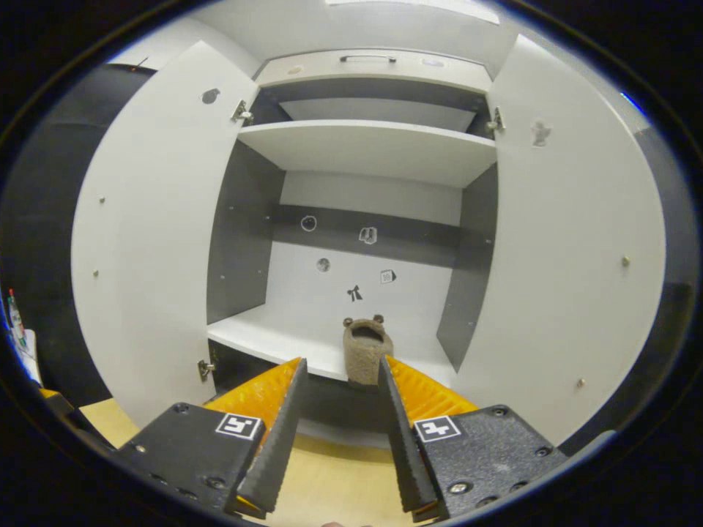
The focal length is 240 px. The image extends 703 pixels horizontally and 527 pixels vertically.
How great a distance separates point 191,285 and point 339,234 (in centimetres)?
38.3

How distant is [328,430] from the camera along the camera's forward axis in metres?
0.351

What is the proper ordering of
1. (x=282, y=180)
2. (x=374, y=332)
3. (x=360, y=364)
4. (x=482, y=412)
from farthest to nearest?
(x=282, y=180)
(x=374, y=332)
(x=360, y=364)
(x=482, y=412)

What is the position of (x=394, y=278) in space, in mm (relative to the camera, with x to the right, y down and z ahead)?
(107, 42, 578)

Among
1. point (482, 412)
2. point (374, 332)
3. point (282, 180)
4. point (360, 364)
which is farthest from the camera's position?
point (282, 180)

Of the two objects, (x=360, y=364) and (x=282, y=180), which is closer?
(x=360, y=364)

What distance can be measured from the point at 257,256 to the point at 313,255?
148 mm

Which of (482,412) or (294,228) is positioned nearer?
(482,412)

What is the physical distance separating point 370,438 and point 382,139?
642 mm

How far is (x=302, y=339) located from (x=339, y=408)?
213 millimetres

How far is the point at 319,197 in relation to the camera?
60.5 cm

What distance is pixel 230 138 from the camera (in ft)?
1.092

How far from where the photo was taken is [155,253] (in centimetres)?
24.6

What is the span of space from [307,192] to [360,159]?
0.646 ft

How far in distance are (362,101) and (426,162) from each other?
229mm

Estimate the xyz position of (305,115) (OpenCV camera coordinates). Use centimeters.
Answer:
(-11.8, -45.5, 50.3)

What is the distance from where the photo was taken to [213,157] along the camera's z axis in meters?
0.313

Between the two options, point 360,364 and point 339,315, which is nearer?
point 360,364

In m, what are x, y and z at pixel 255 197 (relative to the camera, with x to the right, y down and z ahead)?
(-0.222, -0.174, 0.494)

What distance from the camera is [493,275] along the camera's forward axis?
0.932 ft

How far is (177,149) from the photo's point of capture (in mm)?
230

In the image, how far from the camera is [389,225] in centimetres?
57.6

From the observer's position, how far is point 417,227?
563 millimetres
